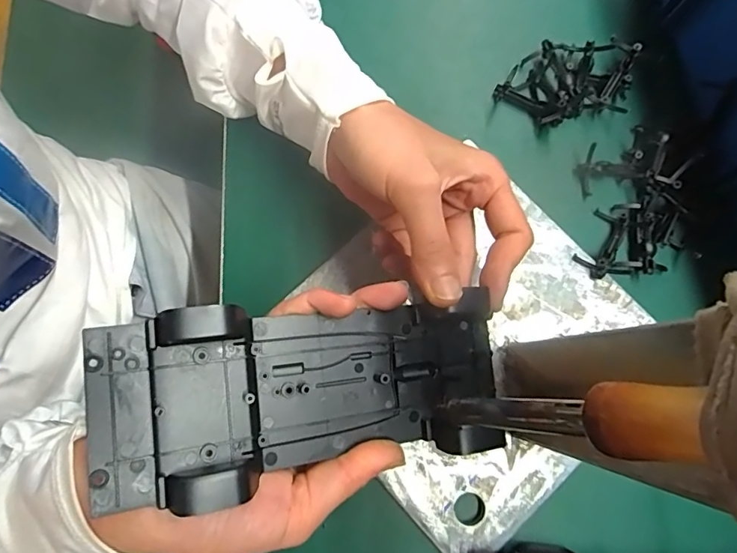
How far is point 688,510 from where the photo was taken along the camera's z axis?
0.312 m

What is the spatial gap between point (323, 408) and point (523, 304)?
0.157 metres

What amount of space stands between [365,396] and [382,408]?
0.036 feet

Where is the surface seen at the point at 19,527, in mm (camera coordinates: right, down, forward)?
(-155, 111, 212)

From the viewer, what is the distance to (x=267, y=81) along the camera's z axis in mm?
276

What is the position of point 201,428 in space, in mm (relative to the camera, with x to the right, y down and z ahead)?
(-69, 63, 201)

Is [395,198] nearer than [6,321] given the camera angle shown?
Yes

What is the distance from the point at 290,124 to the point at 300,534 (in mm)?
219

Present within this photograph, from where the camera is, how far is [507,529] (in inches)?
11.56

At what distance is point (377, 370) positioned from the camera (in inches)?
9.52

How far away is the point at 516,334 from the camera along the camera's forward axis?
31.7cm

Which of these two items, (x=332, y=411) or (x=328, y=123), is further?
(x=328, y=123)

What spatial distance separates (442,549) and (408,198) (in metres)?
0.205

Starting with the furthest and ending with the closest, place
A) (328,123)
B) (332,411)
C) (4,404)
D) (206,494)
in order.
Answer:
(4,404) > (328,123) > (332,411) > (206,494)

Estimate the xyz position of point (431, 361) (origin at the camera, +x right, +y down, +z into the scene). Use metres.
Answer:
(0.032, 0.044, 0.255)

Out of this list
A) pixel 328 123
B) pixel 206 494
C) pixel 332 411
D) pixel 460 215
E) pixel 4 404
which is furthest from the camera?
pixel 4 404

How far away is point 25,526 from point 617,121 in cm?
42.4

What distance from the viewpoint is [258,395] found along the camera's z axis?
21.5cm

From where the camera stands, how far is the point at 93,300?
36.4cm

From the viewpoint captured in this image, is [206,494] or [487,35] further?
[487,35]

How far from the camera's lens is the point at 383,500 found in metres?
0.295

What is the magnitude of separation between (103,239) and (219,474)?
0.876 ft

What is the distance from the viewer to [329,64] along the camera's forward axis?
0.879ft
